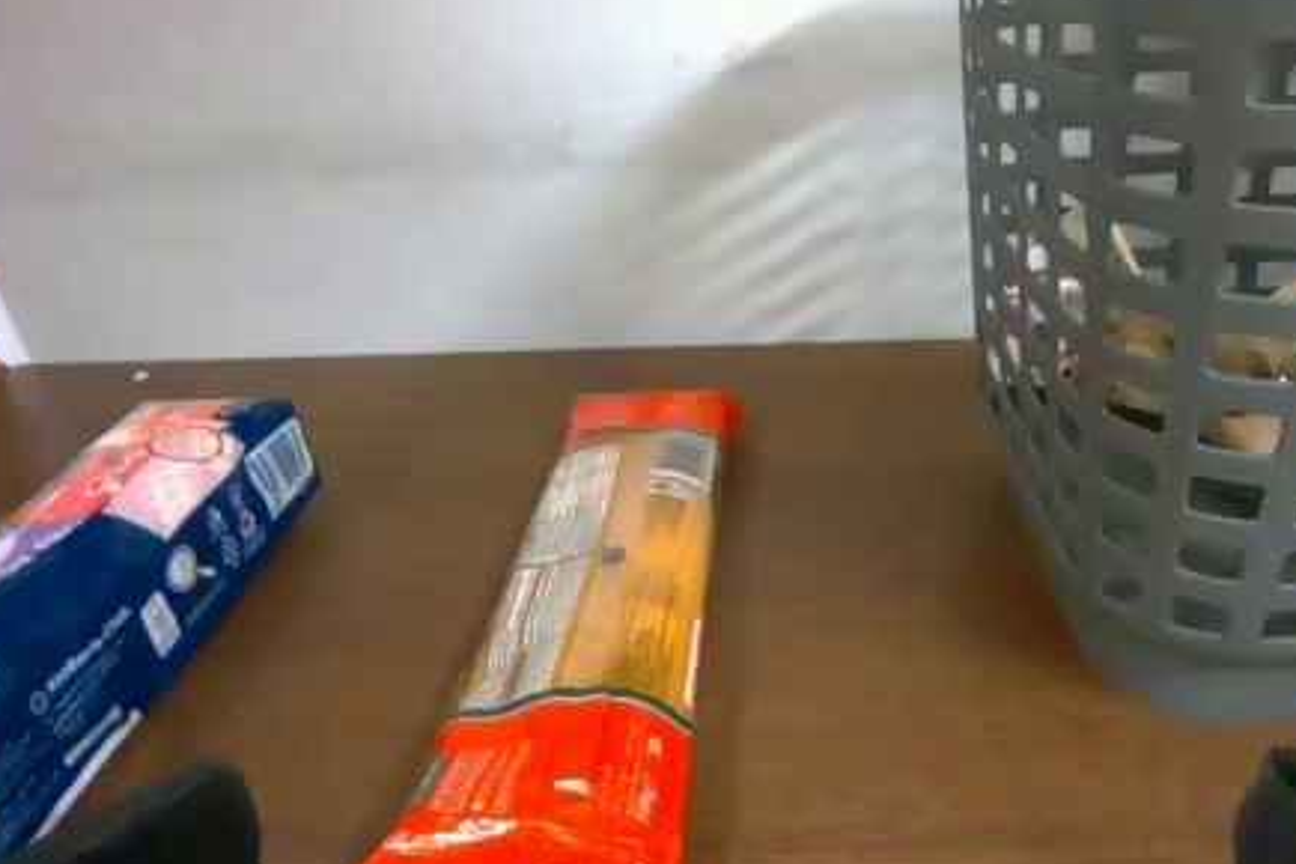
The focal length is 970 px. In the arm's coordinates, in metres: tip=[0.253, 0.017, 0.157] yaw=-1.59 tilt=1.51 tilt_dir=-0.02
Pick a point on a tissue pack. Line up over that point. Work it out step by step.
Tissue pack: pixel (40, 645)
Spot straight below the gripper: below the picture
Gap right in the picture ≈ -0.241 m
Gap up in the picture ≈ 0.175 m
Picture right, in the arm's axes = (cos(yaw), sin(yaw)) = (cos(-1.59), sin(-1.59)) = (-0.019, -1.000)
Picture up, in the arm's axes = (-sin(yaw), cos(yaw)) = (1.000, -0.019)
Move = gap right · picture right + gap up · picture up = -0.241 · (-0.019, -1.000) + 0.175 · (1.000, -0.019) = (0.180, 0.238) m
Goal = tip + move = (0.253, 0.017) + (0.180, 0.238) = (0.433, 0.255) m
Distance to move = √(0.180² + 0.238²) = 0.298 m
Lined up already (within 0.02 m)? 0.298 ≥ 0.02, so no
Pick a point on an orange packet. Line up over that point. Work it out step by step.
Orange packet: pixel (597, 645)
Spot straight below the gripper: below the picture
Gap right in the picture ≈ -0.063 m
Gap up in the picture ≈ 0.183 m
Picture right, in the arm's axes = (cos(yaw), sin(yaw)) = (cos(-1.59), sin(-1.59)) = (-0.019, -1.000)
Picture up, in the arm's axes = (-sin(yaw), cos(yaw)) = (1.000, -0.019)
Move = gap right · picture right + gap up · picture up = -0.063 · (-0.019, -1.000) + 0.183 · (1.000, -0.019) = (0.184, 0.060) m
Goal = tip + move = (0.253, 0.017) + (0.184, 0.060) = (0.437, 0.077) m
Distance to move = √(0.184² + 0.060²) = 0.194 m
Lined up already (within 0.02 m)? 0.194 ≥ 0.02, so no
